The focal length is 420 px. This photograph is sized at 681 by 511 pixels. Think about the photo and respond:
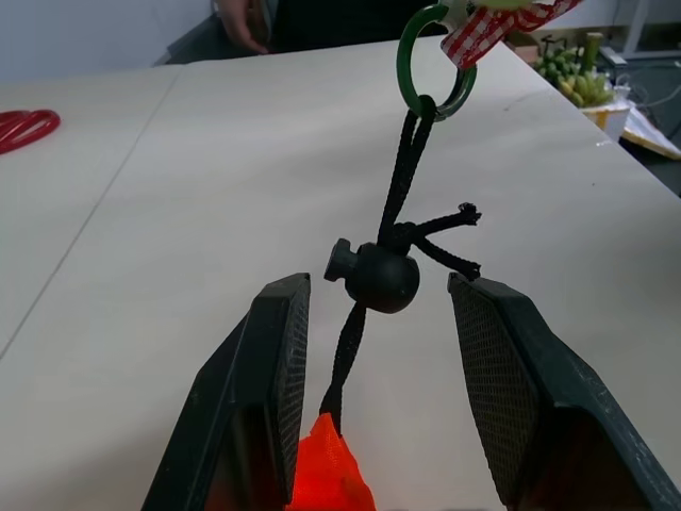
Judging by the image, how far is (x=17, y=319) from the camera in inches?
8.77

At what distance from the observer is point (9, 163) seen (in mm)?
367

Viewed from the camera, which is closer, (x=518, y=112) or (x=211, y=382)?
(x=211, y=382)

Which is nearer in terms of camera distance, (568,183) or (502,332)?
(502,332)

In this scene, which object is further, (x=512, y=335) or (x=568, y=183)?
(x=568, y=183)

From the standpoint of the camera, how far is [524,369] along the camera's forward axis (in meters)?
0.064

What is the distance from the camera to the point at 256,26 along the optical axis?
0.826m

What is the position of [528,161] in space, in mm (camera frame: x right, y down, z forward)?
(133, -68, 297)

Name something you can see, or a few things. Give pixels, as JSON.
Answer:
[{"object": "round black cord stopper", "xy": [381, 278]}, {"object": "green ring", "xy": [430, 63]}]

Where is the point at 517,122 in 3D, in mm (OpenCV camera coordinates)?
(145, -111, 344)

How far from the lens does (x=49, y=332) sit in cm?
21.3

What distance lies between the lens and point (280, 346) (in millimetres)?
70

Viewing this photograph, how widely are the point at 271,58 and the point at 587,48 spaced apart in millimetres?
1063

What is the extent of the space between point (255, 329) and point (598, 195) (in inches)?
10.28

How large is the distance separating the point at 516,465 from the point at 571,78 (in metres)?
1.345

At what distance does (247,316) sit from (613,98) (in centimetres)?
135.8

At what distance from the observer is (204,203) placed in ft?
0.945

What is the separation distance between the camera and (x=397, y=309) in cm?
9.6
